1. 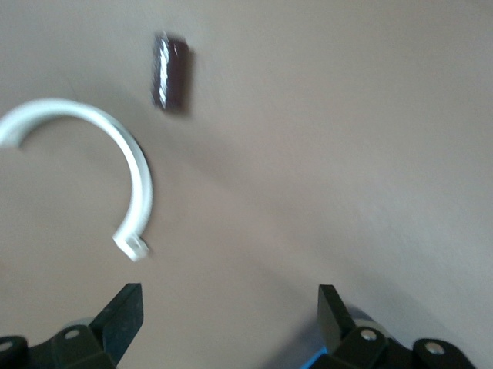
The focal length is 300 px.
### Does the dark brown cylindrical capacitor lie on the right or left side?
left

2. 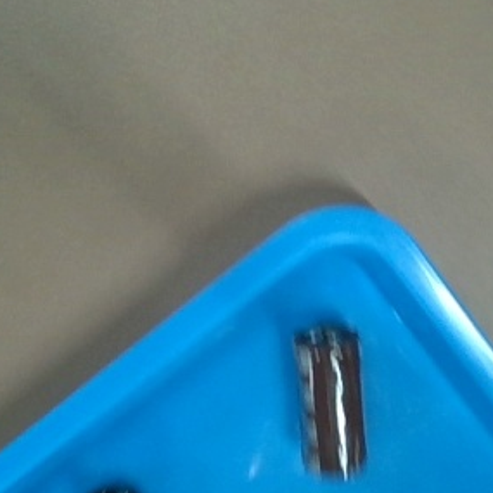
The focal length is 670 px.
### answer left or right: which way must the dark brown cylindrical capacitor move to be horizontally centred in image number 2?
left

